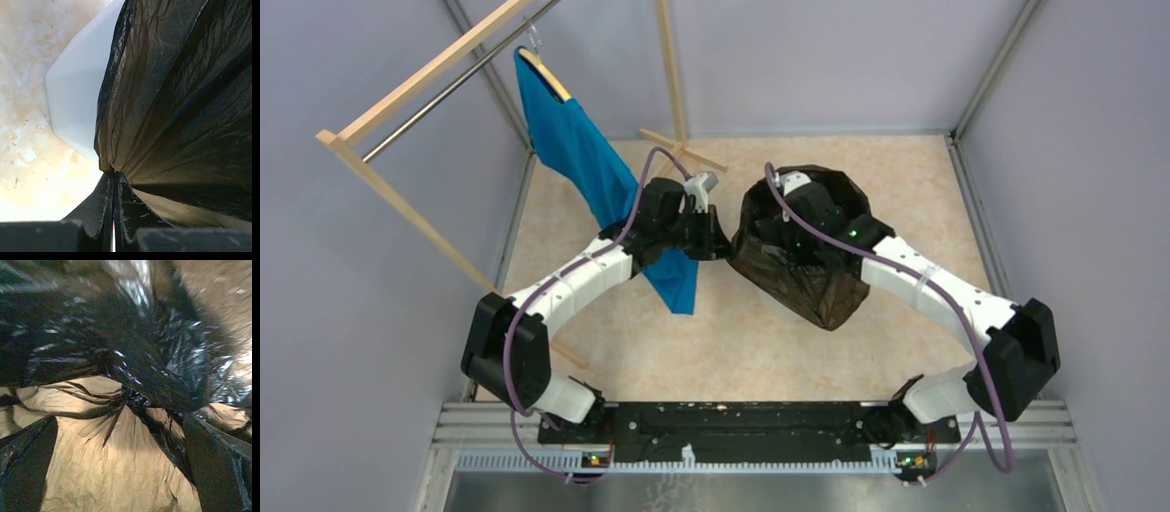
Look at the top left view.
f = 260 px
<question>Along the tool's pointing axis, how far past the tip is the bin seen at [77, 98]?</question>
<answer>About 10.5 cm.</answer>
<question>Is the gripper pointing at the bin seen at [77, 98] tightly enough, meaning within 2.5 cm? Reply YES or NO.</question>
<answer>NO.</answer>
